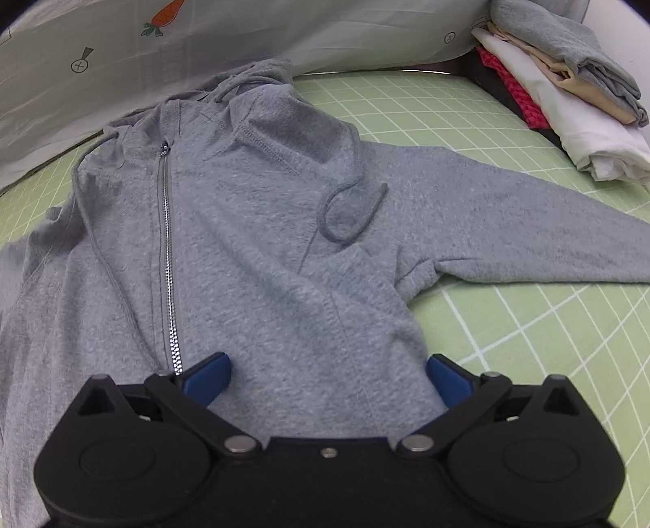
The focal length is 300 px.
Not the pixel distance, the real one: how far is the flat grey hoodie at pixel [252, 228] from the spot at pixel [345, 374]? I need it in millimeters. Approx. 105 mm.
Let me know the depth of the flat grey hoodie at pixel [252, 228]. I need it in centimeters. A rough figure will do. Approx. 18 cm.
